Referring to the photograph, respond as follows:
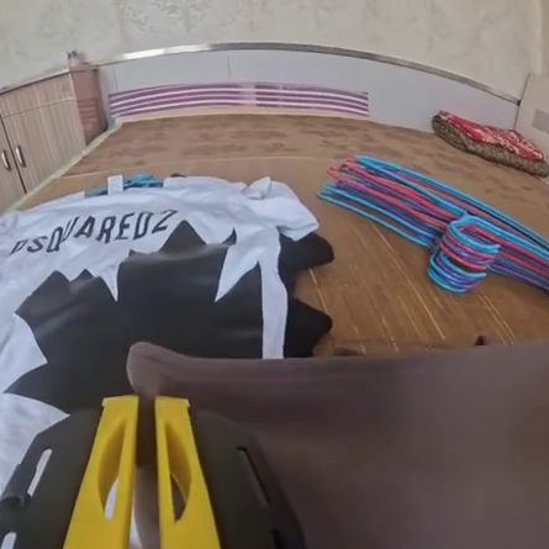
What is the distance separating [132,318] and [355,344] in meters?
0.219

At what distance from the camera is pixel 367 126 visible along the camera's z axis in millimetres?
1678

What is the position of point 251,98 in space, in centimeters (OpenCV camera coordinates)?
(-6.0, -88.5, 172.6)

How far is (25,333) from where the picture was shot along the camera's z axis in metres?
0.272

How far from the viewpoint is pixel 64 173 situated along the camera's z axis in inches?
36.82

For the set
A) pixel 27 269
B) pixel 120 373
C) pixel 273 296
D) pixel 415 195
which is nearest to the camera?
pixel 120 373

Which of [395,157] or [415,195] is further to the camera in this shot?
[395,157]

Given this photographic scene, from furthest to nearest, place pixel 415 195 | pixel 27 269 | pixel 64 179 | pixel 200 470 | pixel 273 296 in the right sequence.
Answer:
pixel 64 179 > pixel 415 195 > pixel 27 269 > pixel 273 296 > pixel 200 470

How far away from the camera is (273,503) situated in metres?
0.072

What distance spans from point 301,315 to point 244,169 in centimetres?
59.6

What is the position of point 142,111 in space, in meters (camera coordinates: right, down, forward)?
(-0.590, -0.866, 1.672)

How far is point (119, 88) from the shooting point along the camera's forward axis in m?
1.610

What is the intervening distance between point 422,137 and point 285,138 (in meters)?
0.863

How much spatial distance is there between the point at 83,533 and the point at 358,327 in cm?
33.2

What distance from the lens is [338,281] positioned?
43.2 centimetres

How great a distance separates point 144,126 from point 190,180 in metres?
1.086

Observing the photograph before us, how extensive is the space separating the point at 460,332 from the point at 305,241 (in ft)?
0.688

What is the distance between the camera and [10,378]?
0.756 feet

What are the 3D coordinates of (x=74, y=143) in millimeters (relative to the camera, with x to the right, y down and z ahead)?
(-798, -630, 1358)

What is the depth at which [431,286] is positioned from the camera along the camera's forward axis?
0.455 m

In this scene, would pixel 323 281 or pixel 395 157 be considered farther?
pixel 395 157

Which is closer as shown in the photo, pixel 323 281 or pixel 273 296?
pixel 273 296

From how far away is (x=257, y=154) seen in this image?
0.999 m
